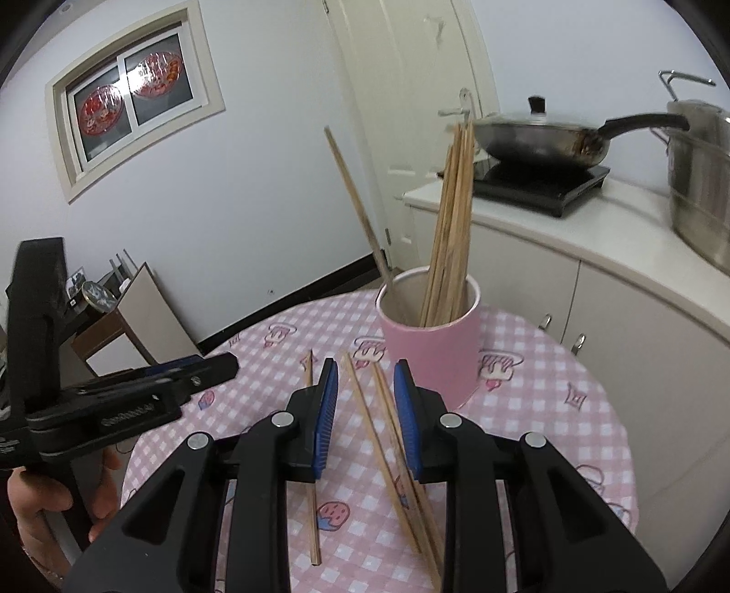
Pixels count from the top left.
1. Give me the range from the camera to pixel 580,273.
Roughly 29.4 centimetres.
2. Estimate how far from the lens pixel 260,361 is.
I'd say 35.5 centimetres.
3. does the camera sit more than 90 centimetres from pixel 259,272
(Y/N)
Y.
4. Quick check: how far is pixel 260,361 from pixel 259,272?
I'd say 131.6 centimetres.
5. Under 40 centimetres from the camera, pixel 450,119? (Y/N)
N.
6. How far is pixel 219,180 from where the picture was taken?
It's 124.9 centimetres away.
